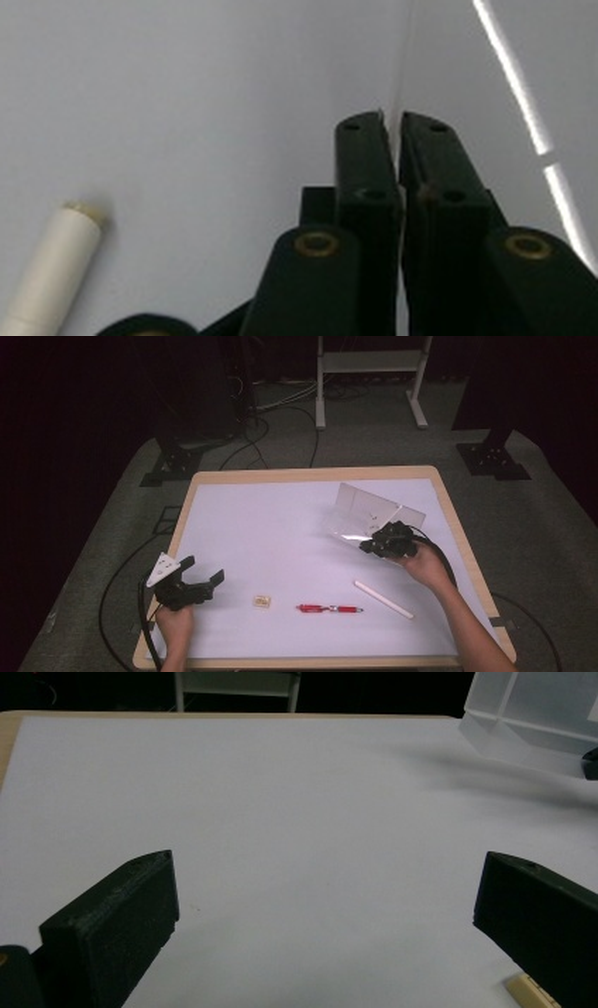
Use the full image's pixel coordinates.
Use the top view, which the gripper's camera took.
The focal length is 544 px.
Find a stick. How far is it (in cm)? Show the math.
Pixel: (38, 304)
Edges: (13, 300), (63, 323)
Size in pixels = sqrt((63 - 13)**2 + (323 - 300)**2) = 55 px
Physical size ~ 1.3 cm
Distance from the camera = focal length * physical size / size in pixels = 544 * 1.3 / 55 = 12.9 cm
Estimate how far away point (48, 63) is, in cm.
15.4
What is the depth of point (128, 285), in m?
0.140
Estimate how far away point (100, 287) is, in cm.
13.9
